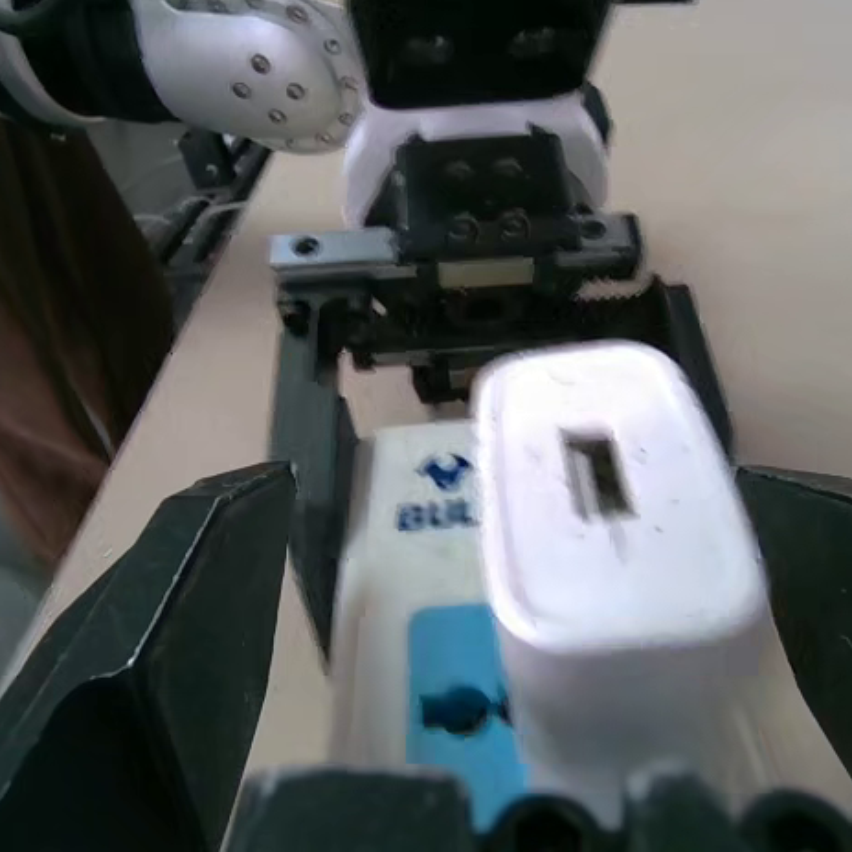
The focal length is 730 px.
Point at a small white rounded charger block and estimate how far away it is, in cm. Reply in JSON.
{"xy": [625, 581], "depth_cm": 7.0}
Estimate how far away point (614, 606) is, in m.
0.069
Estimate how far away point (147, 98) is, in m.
0.237
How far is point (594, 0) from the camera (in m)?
0.122
